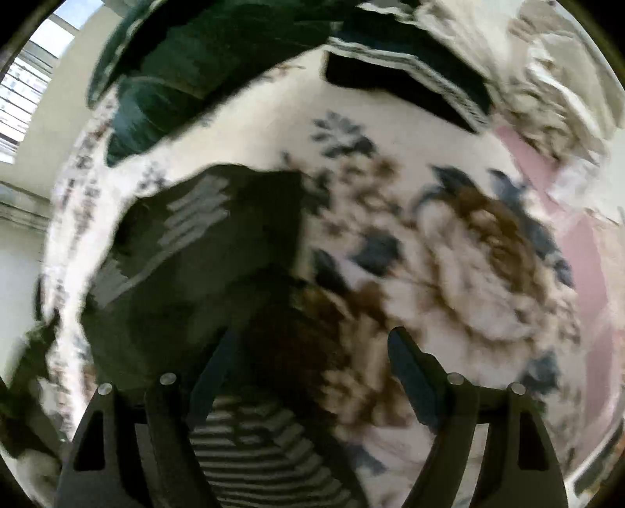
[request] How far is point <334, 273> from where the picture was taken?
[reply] Approx. 254 millimetres
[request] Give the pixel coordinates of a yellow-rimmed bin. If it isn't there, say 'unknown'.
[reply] unknown
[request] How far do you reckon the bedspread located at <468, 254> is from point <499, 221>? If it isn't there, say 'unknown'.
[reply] Approx. 60 millimetres
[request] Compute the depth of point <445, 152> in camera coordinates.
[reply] Approx. 239 millimetres
